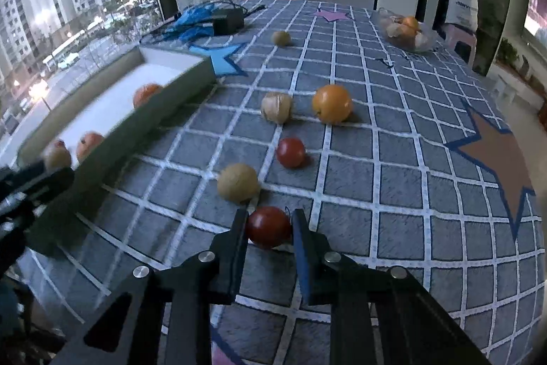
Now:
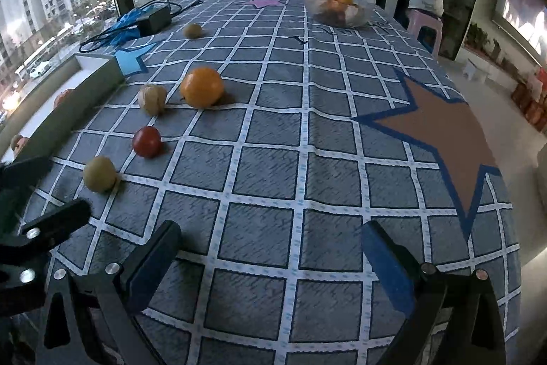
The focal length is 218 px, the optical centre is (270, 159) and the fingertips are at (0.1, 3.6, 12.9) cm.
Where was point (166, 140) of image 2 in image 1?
[304, 151]
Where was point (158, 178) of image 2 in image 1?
[310, 189]
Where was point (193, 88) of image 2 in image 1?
[331, 104]
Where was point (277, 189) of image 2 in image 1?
[411, 200]
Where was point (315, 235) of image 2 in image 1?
[437, 235]
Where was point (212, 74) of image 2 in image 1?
[344, 93]
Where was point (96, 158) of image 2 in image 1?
[236, 165]
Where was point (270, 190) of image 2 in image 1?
[406, 201]
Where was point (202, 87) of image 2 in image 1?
[339, 105]
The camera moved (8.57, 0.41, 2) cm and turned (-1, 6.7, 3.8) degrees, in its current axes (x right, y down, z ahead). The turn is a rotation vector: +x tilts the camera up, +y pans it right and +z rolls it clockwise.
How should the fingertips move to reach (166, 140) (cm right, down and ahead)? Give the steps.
Same point in image 1: (304, 151)
Lens distortion: too large to triangulate
Estimated depth ≈ 15.2 cm
Right of the camera ≈ -7.9 cm
Down from the camera ≈ -1.5 cm
Offset = (right, down, depth) − fingertips = (-7.9, -1.5, 15.2) − (0.1, 3.6, 12.9) = (-8.0, -5.1, 2.3) cm
If I closed now, would that point be between the fingertips? no
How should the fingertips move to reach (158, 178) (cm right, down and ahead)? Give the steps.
Same point in image 1: (310, 189)
Lens distortion: too large to triangulate
Estimated depth ≈ 13.1 cm
Right of the camera ≈ -7.5 cm
Down from the camera ≈ 1.3 cm
Offset = (right, down, depth) − fingertips = (-7.5, 1.3, 13.1) − (0.1, 3.6, 12.9) = (-7.6, -2.3, 0.2) cm
If I closed now, would that point be between the fingertips? no
